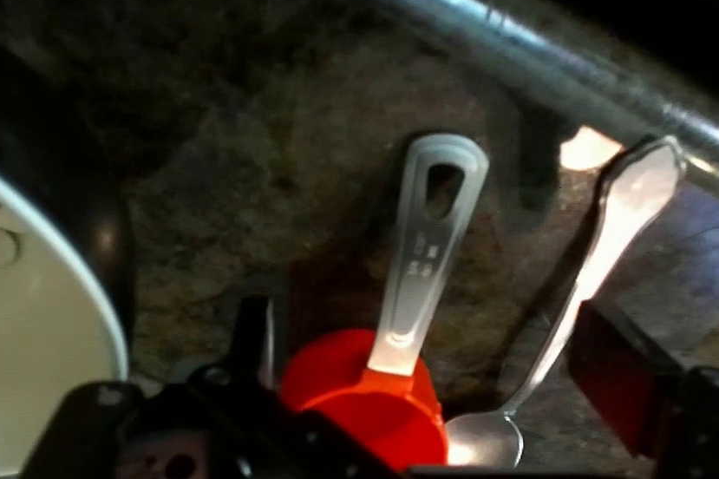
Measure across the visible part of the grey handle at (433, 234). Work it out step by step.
Real span ~ 6.7 cm
Opposite edges: (406, 375), (453, 134)
Span in pixels = sqrt((453 - 406)**2 + (375 - 134)**2) = 246 px
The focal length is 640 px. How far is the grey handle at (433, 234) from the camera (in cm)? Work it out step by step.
Distance = focal length * real span / span in pixels = 640 * 6.7 / 246 = 17.4 cm
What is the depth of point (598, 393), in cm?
14.8
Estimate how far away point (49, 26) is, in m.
0.14
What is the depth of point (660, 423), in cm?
12.5
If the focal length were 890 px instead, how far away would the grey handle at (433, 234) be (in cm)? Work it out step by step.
Distance = focal length * real span / span in pixels = 890 * 6.7 / 246 = 24.2 cm
